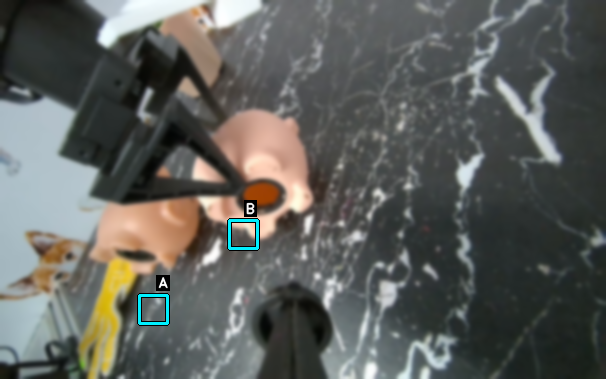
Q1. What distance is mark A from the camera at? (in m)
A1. 0.307m

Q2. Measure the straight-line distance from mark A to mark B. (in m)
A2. 0.181m

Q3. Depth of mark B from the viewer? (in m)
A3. 0.268m

